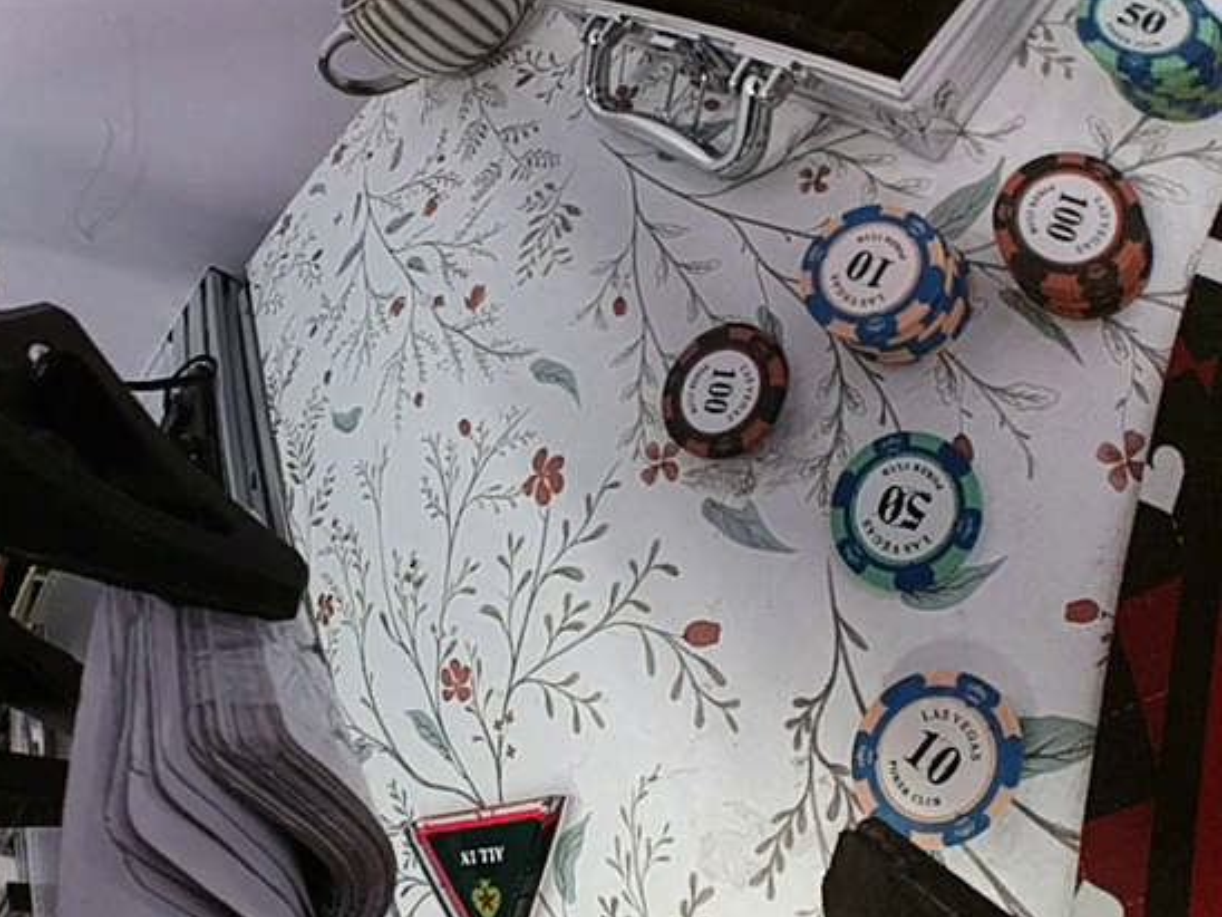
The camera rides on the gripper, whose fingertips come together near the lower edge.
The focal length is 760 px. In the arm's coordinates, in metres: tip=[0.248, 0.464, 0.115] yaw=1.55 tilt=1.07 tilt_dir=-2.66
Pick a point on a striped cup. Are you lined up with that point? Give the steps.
Striped cup: at (431, 7)
Spot straight below the gripper: (805, 831)
Error right in the image ≈ -0.086 m
Error up in the image ≈ 0.364 m
Image right, in the arm's axes = (cos(yaw), sin(yaw)) = (cos(1.55), sin(1.55)) = (0.021, 1.000)
Image up, in the arm's axes = (-sin(yaw), cos(yaw)) = (-1.000, 0.021)
Move = error right × image right + error up × image up = -0.086 × (0.021, 1.000) + 0.364 × (-1.000, 0.021) = (-0.366, -0.078) m
Target = tip + move = (0.248, 0.464) + (-0.366, -0.078) = (-0.118, 0.386) m
Distance to move = √((-0.366)² + (-0.078)²) = 0.374 m
Lined up (within 0.02 m)? 0.374 ≥ 0.02, so no
